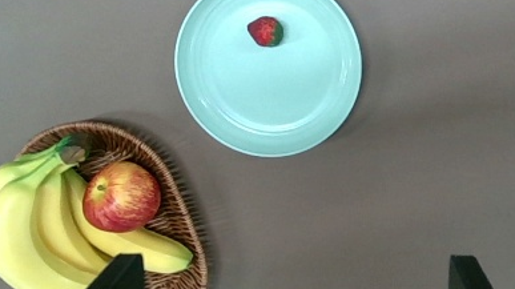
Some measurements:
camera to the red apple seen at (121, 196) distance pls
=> 53.1 cm
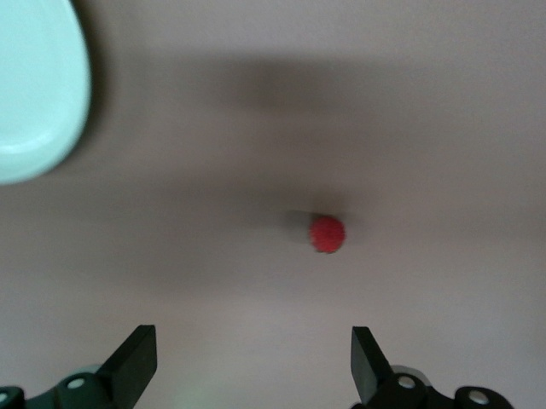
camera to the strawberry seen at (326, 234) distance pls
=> 27.8 cm
